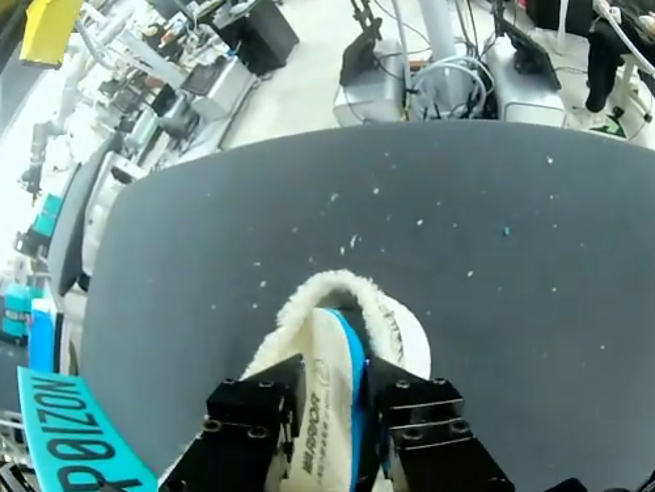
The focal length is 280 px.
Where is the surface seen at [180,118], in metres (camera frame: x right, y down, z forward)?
(-1.173, -1.023, 1.816)

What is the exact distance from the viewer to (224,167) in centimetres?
27.5

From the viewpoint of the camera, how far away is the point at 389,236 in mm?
167

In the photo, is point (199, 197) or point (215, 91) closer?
point (199, 197)

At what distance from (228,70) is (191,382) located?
199.3 cm

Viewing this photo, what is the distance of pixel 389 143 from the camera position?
0.191m

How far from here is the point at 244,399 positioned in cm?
7.2

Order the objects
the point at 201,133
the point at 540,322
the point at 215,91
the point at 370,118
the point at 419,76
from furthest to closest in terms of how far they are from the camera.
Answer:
1. the point at 201,133
2. the point at 215,91
3. the point at 370,118
4. the point at 419,76
5. the point at 540,322

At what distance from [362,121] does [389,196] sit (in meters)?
0.840

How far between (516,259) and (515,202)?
36 millimetres

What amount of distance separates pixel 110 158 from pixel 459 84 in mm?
1360

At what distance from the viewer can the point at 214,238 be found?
0.241 meters

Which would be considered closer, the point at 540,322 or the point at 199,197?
the point at 540,322

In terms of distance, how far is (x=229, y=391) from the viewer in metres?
0.077

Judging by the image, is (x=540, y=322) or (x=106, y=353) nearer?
(x=540, y=322)

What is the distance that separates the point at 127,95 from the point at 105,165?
2.637 metres

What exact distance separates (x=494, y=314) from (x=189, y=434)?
261mm

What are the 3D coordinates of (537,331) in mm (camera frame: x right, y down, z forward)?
(112, 44, 111)

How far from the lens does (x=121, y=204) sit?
426mm

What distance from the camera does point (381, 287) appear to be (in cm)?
15.9

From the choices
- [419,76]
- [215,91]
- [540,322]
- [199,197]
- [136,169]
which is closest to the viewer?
[540,322]

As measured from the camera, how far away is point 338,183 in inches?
7.79

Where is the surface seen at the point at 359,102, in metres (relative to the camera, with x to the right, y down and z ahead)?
(0.103, -0.476, 0.832)
